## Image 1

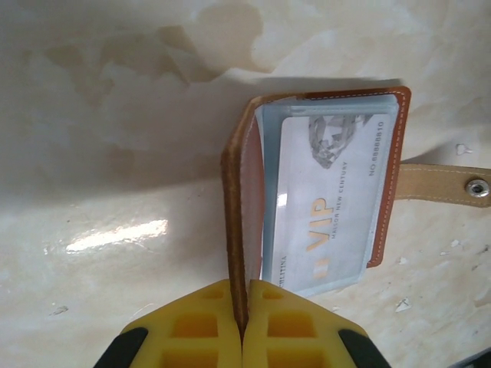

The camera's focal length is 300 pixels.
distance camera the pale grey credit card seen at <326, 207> 136 mm.
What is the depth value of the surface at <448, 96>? 162 mm.
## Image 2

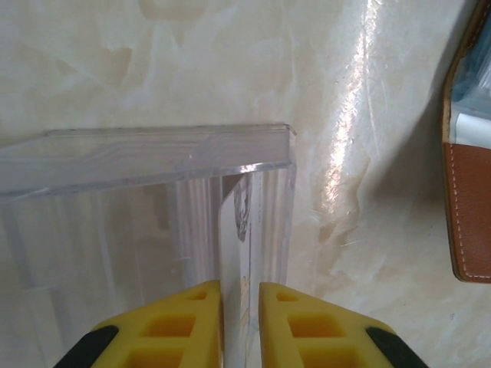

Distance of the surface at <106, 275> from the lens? 132 mm.
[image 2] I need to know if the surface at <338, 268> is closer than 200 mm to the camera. Yes.
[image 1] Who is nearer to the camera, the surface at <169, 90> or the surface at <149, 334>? The surface at <149, 334>.
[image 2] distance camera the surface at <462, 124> 131 mm.
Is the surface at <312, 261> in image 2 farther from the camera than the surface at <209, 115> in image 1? Yes.
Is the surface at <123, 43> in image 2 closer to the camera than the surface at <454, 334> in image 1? Yes.
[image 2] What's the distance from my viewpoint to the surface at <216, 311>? 72 mm.
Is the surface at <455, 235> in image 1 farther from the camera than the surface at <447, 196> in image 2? Yes.
